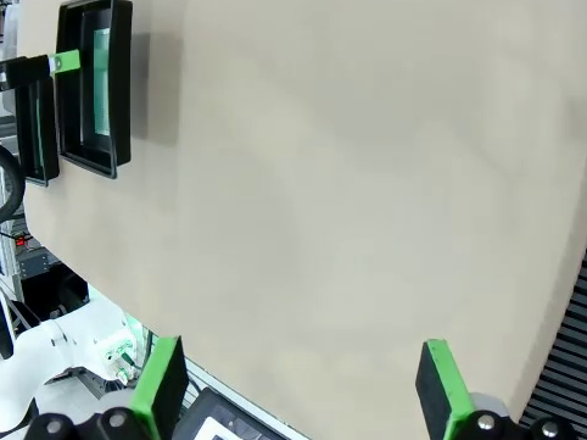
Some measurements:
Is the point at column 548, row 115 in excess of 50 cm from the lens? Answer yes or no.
no

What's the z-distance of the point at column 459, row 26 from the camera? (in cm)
24.1

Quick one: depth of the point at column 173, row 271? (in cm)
48.8

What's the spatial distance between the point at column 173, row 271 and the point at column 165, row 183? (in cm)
10.3

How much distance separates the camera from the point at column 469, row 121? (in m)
0.254

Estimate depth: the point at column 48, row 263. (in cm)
178.6

